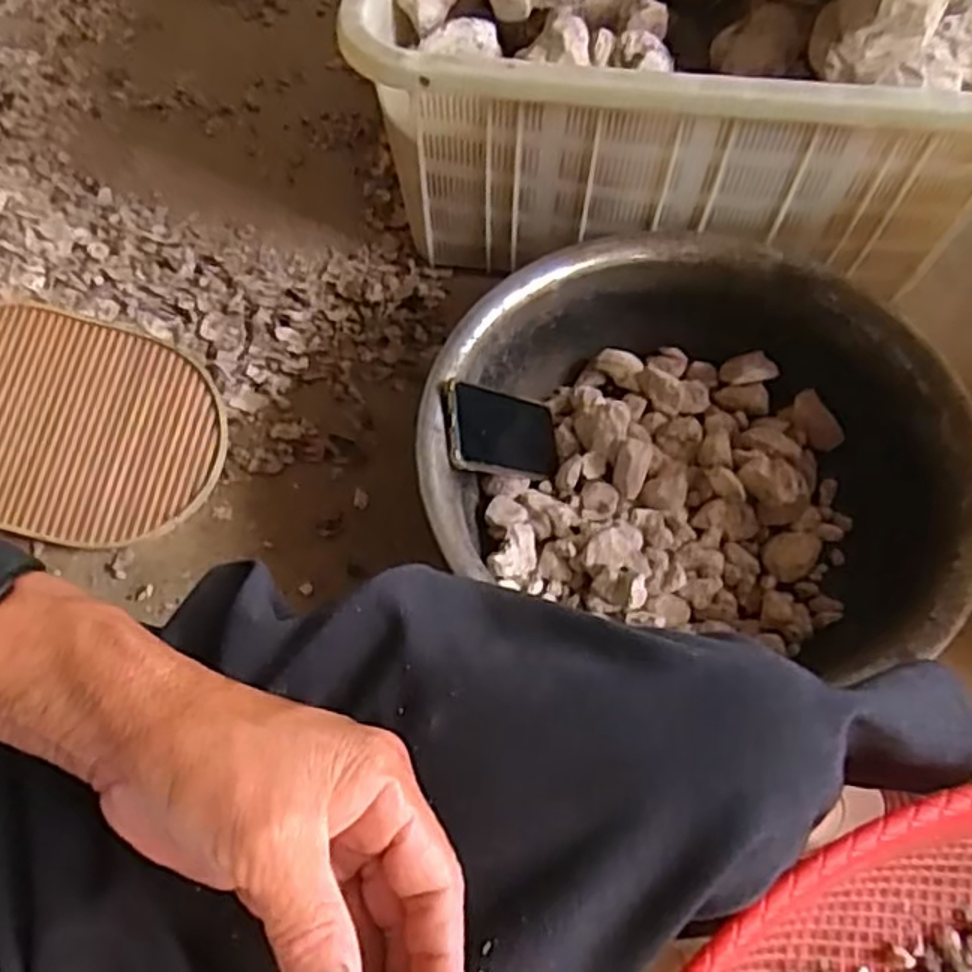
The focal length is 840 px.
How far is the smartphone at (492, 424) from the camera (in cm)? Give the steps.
Opposite edges: (445, 427), (555, 427)
True size parallel to the image plane ~ 9.9 cm
Size in the image = 555 - 445 = 110 px
Distance from the camera = focal length * true size / size in the image = 840 * 9.9 / 110 = 75.6 cm
